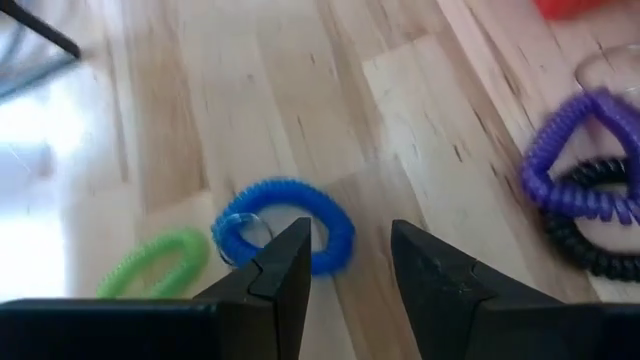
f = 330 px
- Suppose a toy car drives from the purple coil at (563, 198) straight to the photo's left side. Does it have to cross the middle of the photo?
A. no B. yes
- B
- Suppose the picture is rotated 180 degrees. Which side of the gripper would the purple coil at (563, 198) then be on, left or right?
A. right B. left
- B
